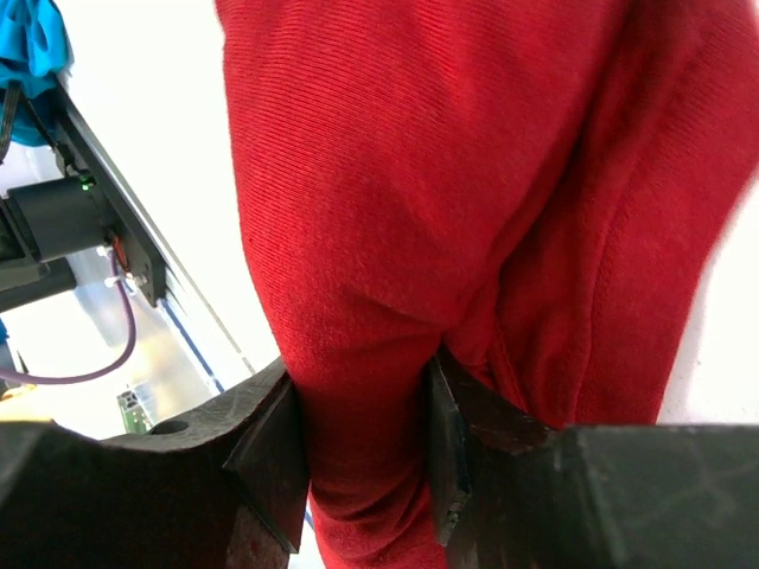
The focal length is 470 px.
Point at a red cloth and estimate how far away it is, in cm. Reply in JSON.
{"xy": [415, 178], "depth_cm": 8.5}
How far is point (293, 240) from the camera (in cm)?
8.8
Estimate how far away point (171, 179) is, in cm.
29.2
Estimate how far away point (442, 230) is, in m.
0.091
